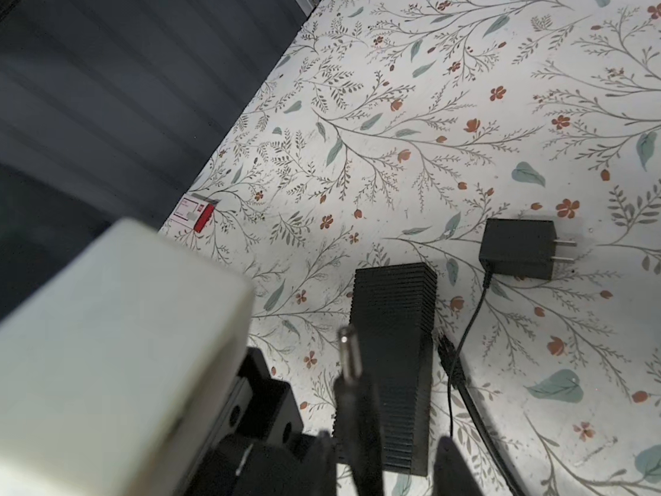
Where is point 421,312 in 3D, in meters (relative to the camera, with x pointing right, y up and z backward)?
(0.070, -0.046, -0.297)

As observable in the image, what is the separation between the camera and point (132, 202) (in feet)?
2.155

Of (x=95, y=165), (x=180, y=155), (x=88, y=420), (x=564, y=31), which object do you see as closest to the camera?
(x=88, y=420)

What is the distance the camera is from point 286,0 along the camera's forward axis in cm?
70.9

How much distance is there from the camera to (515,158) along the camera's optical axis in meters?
0.330

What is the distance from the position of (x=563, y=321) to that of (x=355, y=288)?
0.161 metres

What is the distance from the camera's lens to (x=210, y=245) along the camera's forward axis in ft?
1.753

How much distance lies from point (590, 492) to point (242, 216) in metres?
0.435

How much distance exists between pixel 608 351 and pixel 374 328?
163 millimetres

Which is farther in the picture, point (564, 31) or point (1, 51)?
point (1, 51)

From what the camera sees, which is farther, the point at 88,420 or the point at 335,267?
the point at 335,267

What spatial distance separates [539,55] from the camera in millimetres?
358

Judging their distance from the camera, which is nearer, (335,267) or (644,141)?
(644,141)

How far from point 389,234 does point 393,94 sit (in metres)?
0.176

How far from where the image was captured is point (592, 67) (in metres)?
0.319

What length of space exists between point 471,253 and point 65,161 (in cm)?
54.9

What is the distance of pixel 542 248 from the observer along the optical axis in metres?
0.261

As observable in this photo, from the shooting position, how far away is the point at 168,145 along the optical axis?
26.12 inches

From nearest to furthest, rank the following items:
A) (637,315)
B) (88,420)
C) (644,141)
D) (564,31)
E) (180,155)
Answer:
(88,420), (637,315), (644,141), (564,31), (180,155)

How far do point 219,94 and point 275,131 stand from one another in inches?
7.38

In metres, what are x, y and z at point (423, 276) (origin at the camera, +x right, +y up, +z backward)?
(0.074, -0.021, -0.308)

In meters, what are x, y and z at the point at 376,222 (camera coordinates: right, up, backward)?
(0.047, 0.024, -0.392)

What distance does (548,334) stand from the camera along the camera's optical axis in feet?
0.857
